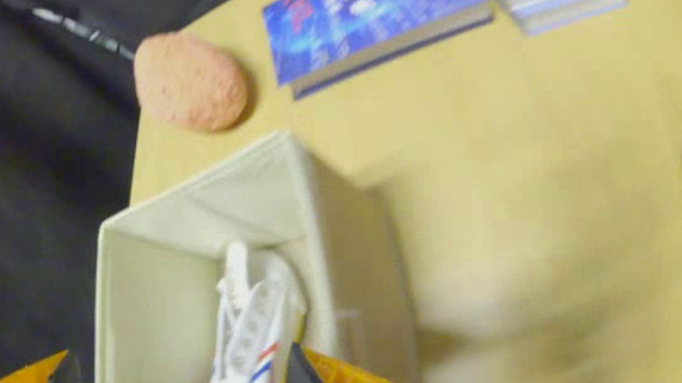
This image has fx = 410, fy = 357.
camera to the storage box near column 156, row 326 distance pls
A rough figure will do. 30cm
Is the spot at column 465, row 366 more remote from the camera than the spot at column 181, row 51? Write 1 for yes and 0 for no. 0
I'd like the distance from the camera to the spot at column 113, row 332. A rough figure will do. 26cm
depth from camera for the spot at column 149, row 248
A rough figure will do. 33cm
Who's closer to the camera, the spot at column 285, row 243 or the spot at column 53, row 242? The spot at column 285, row 243
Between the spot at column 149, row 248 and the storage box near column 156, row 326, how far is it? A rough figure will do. 8cm
